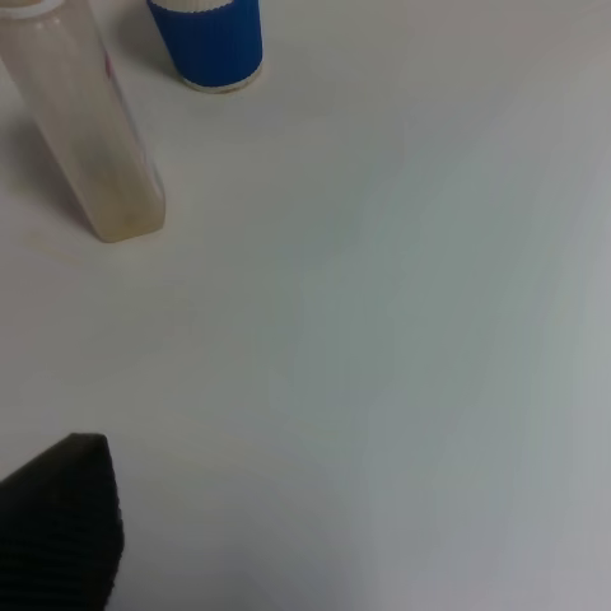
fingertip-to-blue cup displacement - left 12 centimeters, up 5 centimeters, forward 39 centimeters
